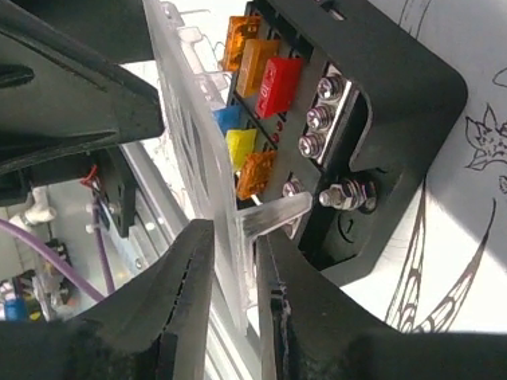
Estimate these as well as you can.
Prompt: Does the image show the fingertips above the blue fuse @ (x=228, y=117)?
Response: no

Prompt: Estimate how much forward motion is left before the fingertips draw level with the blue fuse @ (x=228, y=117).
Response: 5.0cm

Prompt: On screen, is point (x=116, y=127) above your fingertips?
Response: yes

